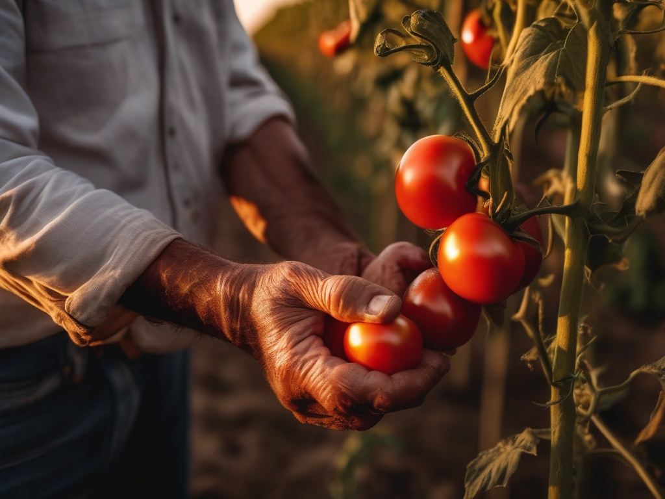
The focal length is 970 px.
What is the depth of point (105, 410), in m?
1.05
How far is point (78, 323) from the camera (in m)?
0.83
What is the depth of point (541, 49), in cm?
68.5
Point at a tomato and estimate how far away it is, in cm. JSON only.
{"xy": [435, 181], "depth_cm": 74.7}
